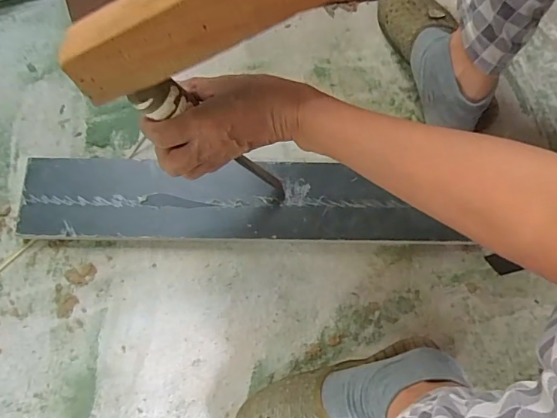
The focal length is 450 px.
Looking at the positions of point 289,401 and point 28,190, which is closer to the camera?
point 289,401

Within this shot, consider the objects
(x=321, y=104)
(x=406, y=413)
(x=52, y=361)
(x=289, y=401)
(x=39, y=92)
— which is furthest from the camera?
(x=39, y=92)

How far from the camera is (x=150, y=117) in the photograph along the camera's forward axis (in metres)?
0.340

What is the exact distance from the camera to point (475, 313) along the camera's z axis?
50.5 cm

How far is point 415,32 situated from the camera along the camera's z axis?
0.546 metres

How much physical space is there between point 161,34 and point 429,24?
39.3cm

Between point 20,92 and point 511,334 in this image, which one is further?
point 20,92

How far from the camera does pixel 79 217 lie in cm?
51.2

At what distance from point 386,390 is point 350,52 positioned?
0.431 m

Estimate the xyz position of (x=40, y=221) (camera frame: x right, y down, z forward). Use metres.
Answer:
(-0.271, 0.014, 0.511)

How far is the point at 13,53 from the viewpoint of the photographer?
0.598 metres

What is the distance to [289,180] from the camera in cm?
52.5

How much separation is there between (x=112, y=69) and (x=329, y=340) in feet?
1.158

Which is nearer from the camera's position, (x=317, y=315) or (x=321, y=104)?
(x=321, y=104)

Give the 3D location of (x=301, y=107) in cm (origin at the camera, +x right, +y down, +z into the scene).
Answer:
(1.7, -7.7, 33.6)

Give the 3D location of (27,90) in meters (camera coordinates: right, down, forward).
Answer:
(-0.327, -0.154, 0.583)

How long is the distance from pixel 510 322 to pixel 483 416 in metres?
0.388

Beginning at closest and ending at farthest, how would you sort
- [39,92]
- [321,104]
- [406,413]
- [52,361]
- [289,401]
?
[406,413]
[321,104]
[289,401]
[52,361]
[39,92]

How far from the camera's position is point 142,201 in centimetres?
51.5

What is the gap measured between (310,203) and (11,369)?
374 millimetres

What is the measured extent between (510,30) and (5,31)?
624mm

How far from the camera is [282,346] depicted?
492 millimetres

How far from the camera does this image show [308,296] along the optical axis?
50.6 cm
